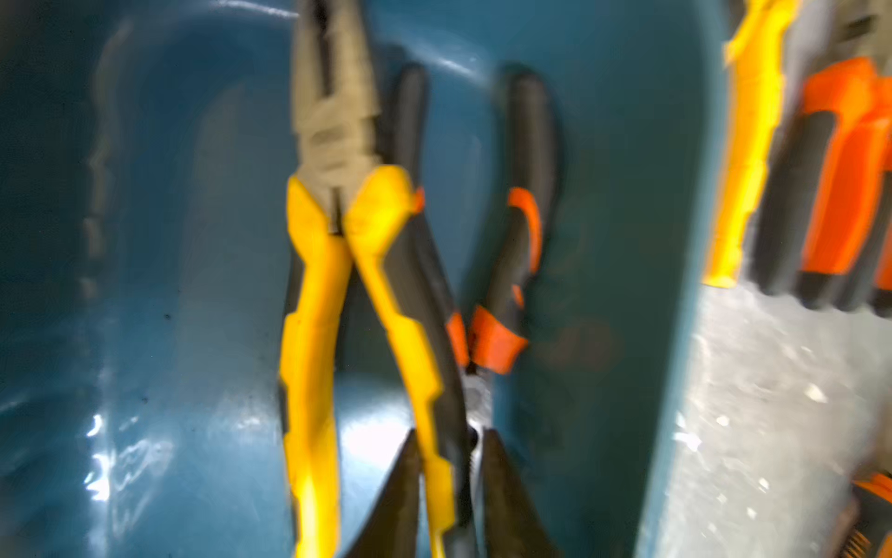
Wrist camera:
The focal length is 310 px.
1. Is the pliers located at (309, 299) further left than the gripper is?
yes
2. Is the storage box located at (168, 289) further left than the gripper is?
yes
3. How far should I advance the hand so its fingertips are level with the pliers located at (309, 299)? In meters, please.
0.011 m
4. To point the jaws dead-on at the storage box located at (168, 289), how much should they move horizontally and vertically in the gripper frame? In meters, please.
left: 0.088 m; up: 0.039 m
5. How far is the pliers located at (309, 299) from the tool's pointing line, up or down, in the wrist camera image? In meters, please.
up: 0.043 m
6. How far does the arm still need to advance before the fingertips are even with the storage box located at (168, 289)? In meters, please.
0.022 m
